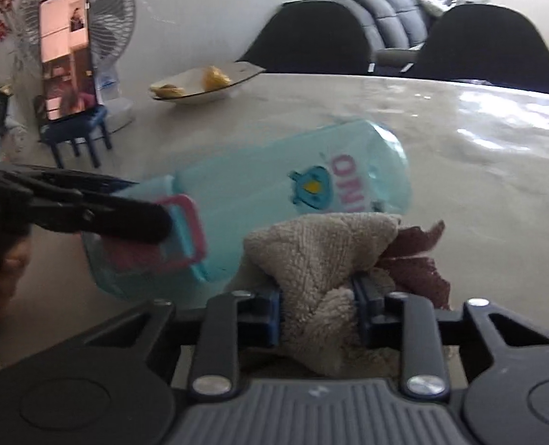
**I'm trying to tell which is farther from the camera, the spot at pixel column 395, row 33 or the spot at pixel column 330, row 245. Reply in plain English.**
My answer is the spot at pixel column 395, row 33.

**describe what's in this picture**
A crumpled grey and dark red cloth sits in front of black gripper fingers on a table, with a light blue bottle lying on its side behind it and a phone on a small blue stand, a fan, a plate and dark chairs in the background.

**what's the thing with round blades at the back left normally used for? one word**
Cooling

**Does the camera see the bottle located at column 277, row 195 at a greater distance than the small blue stand located at column 77, row 128?**
Nope.

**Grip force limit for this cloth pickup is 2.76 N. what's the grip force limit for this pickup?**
2.76 N

**Is the spot at pixel column 339, row 314 at a shallower depth than the white fan located at column 109, row 2?**
Yep.

**Can you tell how far the spot at pixel column 91, row 339 is from the camera? Reply in plain English.**
It's 7.0 cm away.

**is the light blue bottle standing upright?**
No, it's lying on its side.

